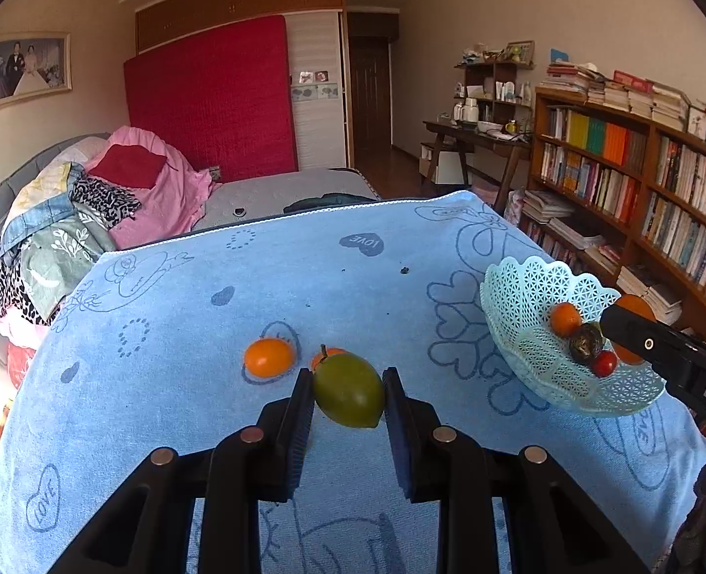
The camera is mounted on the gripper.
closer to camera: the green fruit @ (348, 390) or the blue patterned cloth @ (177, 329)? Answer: The green fruit.
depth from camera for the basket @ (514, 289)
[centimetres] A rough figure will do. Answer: 30 centimetres.
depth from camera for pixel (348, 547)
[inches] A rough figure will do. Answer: 6 inches.
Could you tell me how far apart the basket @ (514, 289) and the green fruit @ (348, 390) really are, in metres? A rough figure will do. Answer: 0.27 metres.
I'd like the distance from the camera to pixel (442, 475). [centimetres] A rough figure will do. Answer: 7 centimetres.
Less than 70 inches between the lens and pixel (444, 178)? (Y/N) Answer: N.
